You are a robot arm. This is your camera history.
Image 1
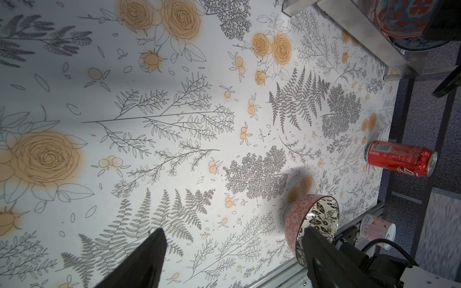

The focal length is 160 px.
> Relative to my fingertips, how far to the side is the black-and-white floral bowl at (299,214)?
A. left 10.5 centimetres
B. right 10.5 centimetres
B
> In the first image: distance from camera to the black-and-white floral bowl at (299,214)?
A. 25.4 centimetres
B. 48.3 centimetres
A
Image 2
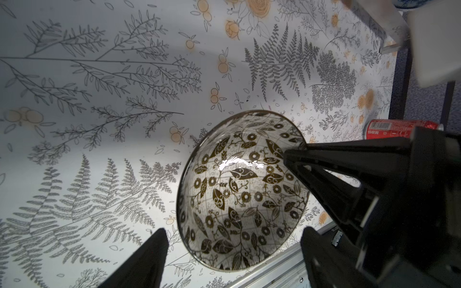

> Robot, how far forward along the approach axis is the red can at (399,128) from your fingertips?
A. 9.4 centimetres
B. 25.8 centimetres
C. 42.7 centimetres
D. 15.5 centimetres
B
